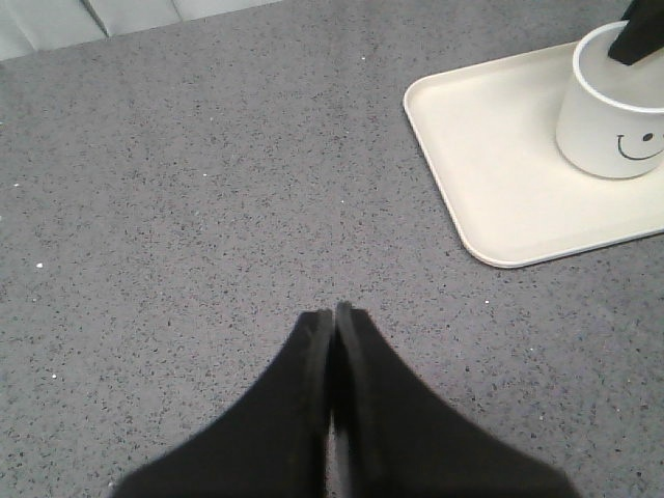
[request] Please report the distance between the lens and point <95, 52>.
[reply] That's 60.8 cm.
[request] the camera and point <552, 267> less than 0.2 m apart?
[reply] No
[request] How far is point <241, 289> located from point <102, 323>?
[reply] It's about 11.1 cm.
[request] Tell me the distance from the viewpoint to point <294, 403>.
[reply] Point <294, 403> sits about 7.9 cm away.
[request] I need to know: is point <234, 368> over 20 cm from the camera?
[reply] Yes
